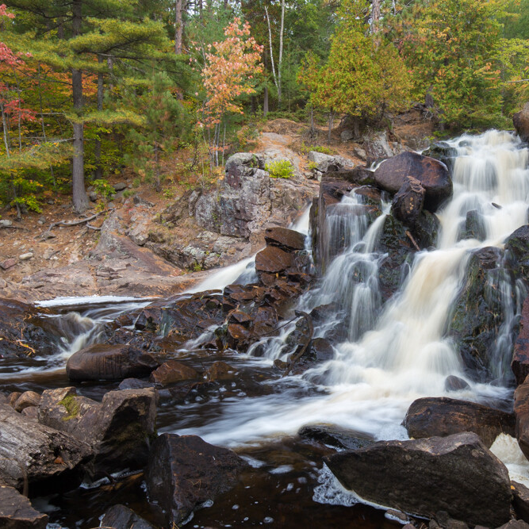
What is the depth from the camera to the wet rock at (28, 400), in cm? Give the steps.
Edge pixels: (13, 405), (41, 395)
Real size across the view ≈ 32.8 cm
Size in pixels = sqrt((41 - 13)^2 + (405 - 395)^2) = 30 px
Focal length ≈ 430 px
Depth = focal length * real size / size in pixels = 430 * 32.8 / 30 = 470.1 cm
